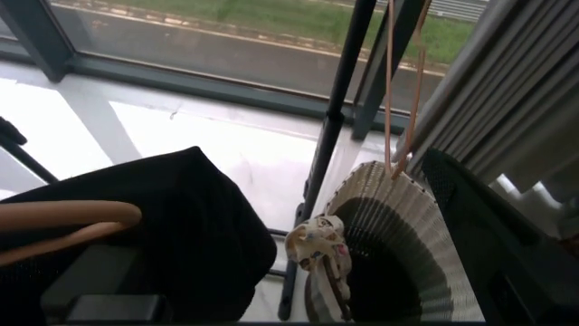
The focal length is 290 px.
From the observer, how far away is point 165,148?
1.277 m

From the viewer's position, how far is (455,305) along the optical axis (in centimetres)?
75.6

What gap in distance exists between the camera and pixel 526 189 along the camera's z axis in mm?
1146

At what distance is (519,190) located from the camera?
1.162 meters

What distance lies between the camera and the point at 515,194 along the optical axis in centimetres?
121.4

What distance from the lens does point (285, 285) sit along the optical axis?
3.308ft

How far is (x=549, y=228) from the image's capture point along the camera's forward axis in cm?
120.1
